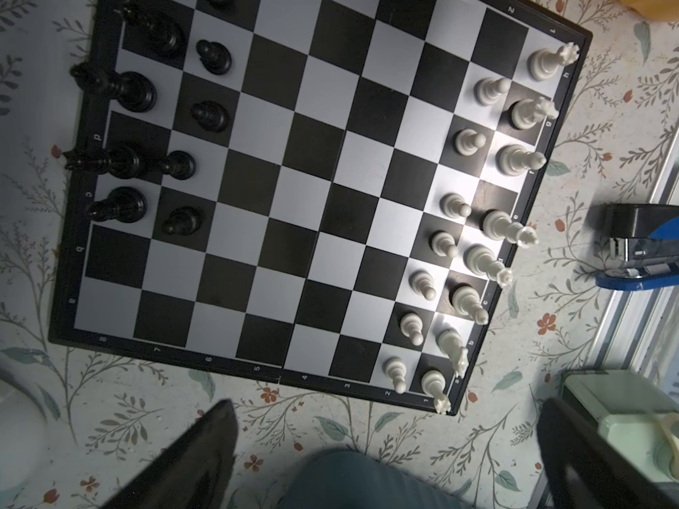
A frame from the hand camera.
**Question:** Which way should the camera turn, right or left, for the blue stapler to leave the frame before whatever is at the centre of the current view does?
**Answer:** left

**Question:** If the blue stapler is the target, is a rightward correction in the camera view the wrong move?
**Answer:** no

